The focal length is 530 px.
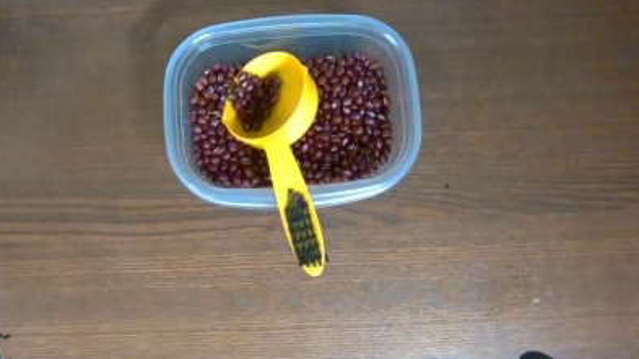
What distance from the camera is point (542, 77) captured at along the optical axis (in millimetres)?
428

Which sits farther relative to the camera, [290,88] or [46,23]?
[46,23]

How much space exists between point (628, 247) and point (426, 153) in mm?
165

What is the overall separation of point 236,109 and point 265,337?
0.548 ft

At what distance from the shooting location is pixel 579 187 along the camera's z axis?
420 mm

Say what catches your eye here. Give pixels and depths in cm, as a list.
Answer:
- scoop [283, 134]: 32.9 cm
- tub [291, 23]: 33.8 cm

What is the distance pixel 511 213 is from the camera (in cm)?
41.3

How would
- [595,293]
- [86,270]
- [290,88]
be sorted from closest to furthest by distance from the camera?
[290,88], [86,270], [595,293]

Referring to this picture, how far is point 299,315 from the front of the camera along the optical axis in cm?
39.0

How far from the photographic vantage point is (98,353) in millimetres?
373

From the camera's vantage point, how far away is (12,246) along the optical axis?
1.233ft

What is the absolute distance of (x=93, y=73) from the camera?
1.300 ft

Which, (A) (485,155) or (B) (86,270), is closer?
(B) (86,270)

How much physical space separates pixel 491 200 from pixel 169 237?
0.244 meters

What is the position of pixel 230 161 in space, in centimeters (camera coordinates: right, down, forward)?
(-6.1, -1.2, 35.4)

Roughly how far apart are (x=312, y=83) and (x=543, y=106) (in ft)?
0.635

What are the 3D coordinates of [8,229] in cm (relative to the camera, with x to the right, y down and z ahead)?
(-23.6, 3.8, 37.7)

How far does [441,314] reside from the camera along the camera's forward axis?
15.74 inches
